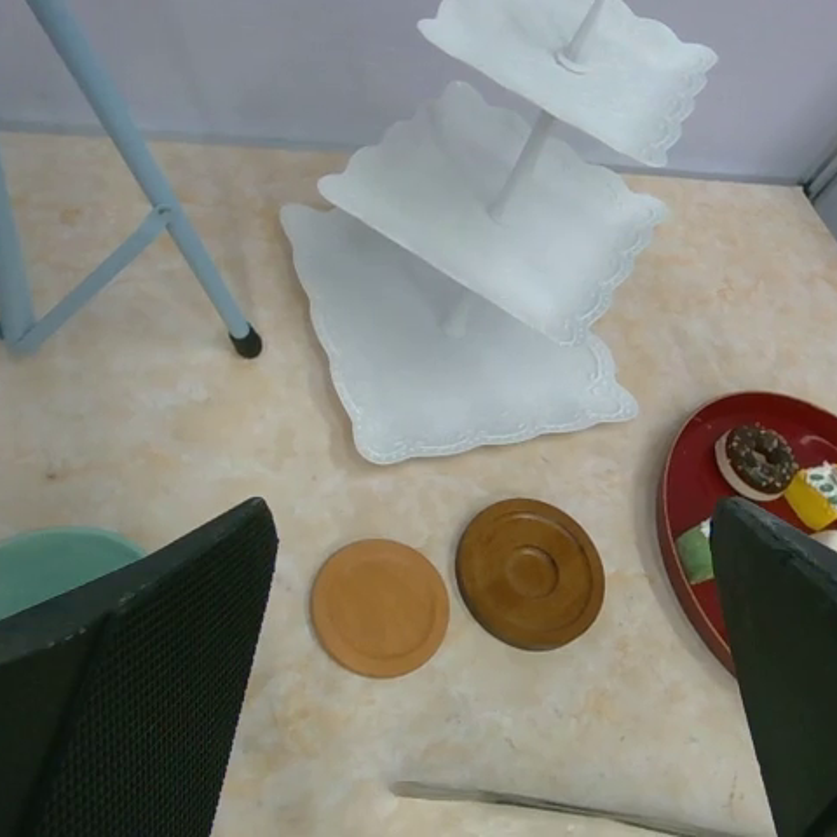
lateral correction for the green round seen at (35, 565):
Left.
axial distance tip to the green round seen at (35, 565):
11.0 cm.
